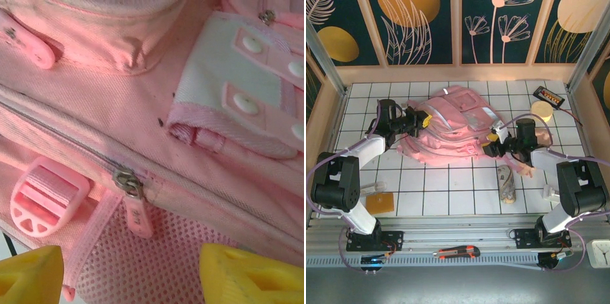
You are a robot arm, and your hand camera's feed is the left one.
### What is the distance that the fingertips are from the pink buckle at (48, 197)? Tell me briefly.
Distance from the claw tips to the pink buckle at (48, 197) is estimated at 5.6 centimeters.

